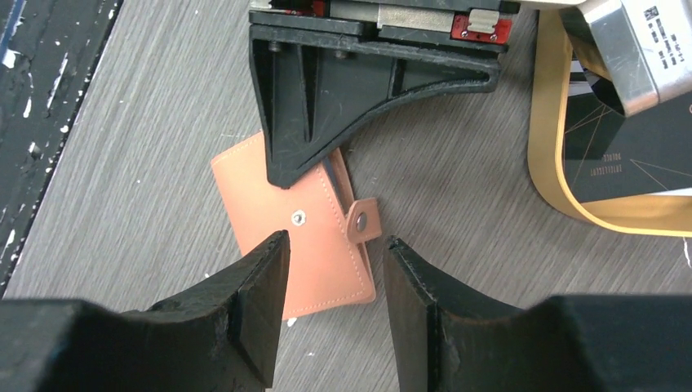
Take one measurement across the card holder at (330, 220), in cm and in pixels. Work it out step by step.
Physical size ≈ 8.4 cm
Edges: (238, 244), (368, 198)
Size in the image = √((368 - 238)² + (244 - 198)²) = 138 px
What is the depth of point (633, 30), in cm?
11.2
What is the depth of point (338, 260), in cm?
19.8
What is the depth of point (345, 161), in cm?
21.9
